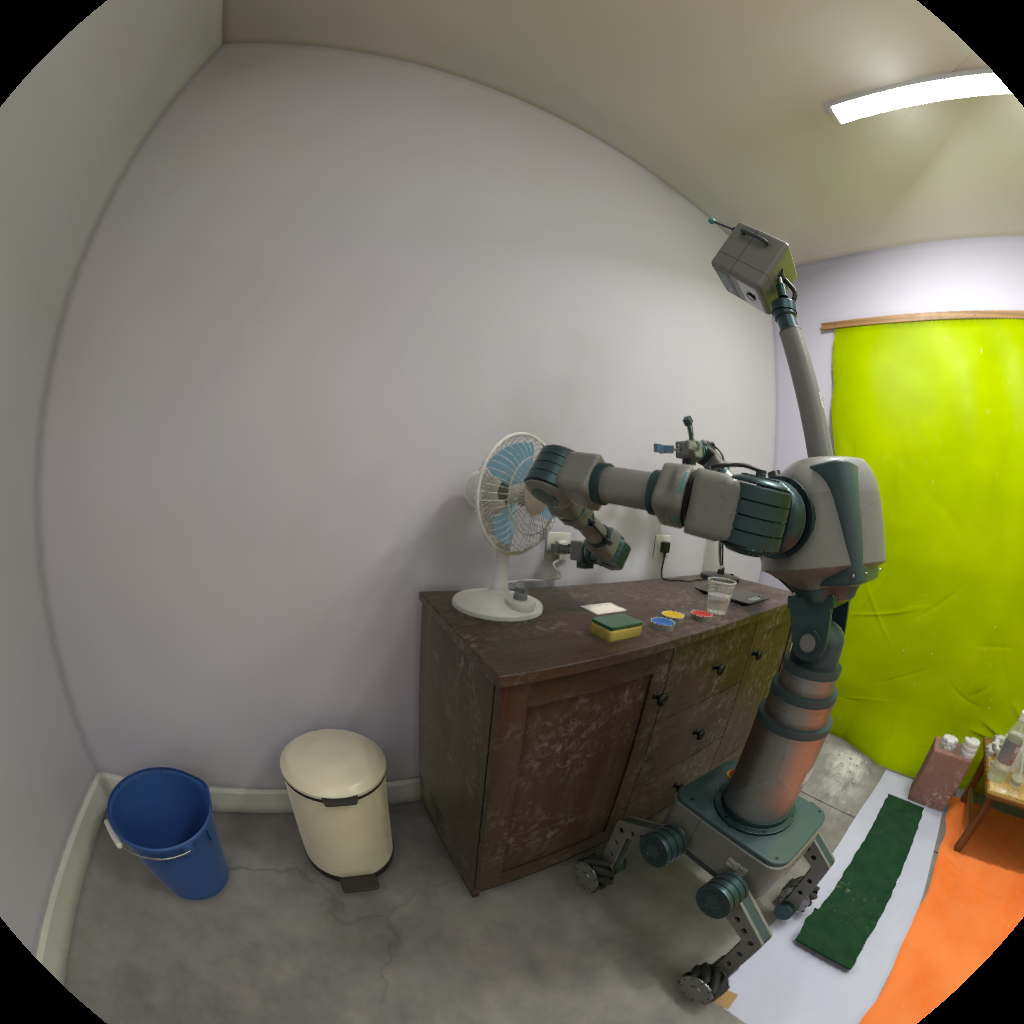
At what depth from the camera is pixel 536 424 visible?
3.467 ft

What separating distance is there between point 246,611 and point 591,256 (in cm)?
142.2

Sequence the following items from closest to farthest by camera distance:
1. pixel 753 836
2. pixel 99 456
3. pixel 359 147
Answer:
1. pixel 753 836
2. pixel 99 456
3. pixel 359 147

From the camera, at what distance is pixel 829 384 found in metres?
1.455

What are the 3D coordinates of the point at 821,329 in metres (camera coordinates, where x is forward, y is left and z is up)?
(1.452, -1.619, 0.954)

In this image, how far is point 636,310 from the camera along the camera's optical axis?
3.923 ft

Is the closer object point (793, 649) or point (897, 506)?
point (793, 649)

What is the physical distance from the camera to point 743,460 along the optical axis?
63.08 inches

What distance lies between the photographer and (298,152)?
2.039 feet

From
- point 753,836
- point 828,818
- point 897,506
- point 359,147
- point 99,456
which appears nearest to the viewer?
point 753,836

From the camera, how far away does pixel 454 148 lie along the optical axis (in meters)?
0.818

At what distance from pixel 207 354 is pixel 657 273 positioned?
4.836 ft

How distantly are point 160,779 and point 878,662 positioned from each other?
100.46 inches

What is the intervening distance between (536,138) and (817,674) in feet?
5.563

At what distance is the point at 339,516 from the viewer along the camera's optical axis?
0.839 m

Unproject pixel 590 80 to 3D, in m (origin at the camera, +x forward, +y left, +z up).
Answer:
(0.739, -0.269, 1.481)

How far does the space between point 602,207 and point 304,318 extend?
108.5cm

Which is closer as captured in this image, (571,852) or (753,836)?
(753,836)

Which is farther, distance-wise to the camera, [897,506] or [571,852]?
[897,506]

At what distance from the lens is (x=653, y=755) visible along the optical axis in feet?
2.679

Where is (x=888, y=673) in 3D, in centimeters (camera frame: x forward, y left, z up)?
(105.0, -164.7, -70.7)

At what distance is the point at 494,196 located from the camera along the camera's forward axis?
904 millimetres

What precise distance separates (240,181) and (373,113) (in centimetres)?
45.3
